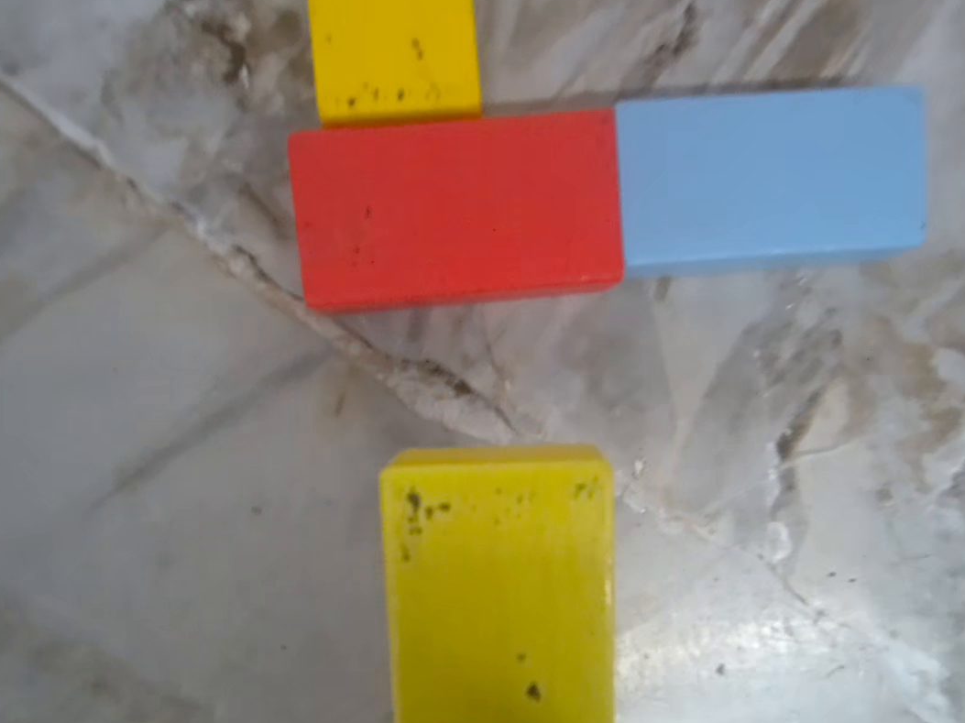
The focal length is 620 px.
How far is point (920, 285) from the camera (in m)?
0.133
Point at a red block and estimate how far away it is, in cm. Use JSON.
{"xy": [462, 210], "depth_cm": 10.9}
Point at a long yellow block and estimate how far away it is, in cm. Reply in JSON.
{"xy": [499, 618], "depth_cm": 7.6}
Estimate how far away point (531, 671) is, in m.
0.077
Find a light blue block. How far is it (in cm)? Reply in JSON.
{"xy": [772, 175], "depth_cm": 11.4}
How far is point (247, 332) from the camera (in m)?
0.123
